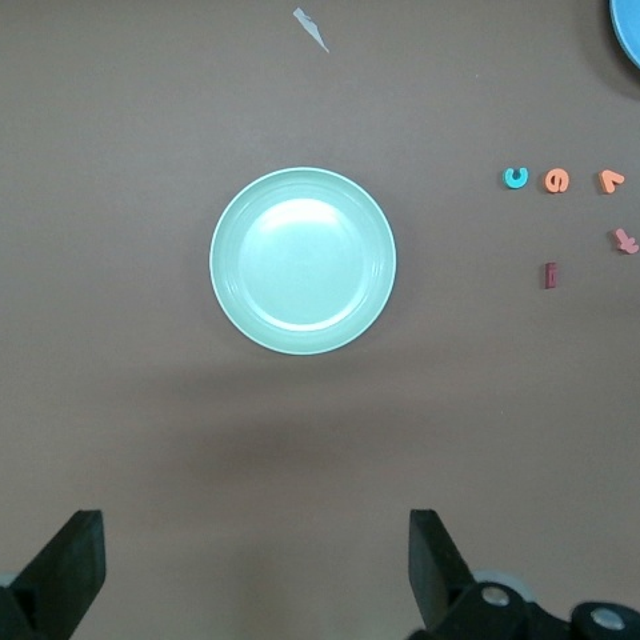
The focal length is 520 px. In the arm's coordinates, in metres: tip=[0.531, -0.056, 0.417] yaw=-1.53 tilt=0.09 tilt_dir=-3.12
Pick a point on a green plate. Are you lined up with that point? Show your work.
Green plate: at (303, 252)
Going straight down, the gripper lands at: (282, 314)
Offset right in the picture: about 0.025 m
Offset up in the picture: about 0.067 m
Picture right, in the arm's axes = (cos(yaw), sin(yaw)) = (cos(-1.53), sin(-1.53)) = (0.041, -0.999)
Picture up, in the arm's axes = (-sin(yaw), cos(yaw)) = (0.999, 0.041)
Move = offset right * picture right + offset up * picture up = 0.025 * (0.041, -0.999) + 0.067 * (0.999, 0.041) = (0.068, -0.022) m
Goal = tip + move = (0.531, -0.056) + (0.068, -0.022) = (0.599, -0.078) m
Distance to move = sqrt(0.068^2 + (-0.022)^2) = 0.071 m
Lined up (within 0.02 m)? 0.071 >= 0.02, so no
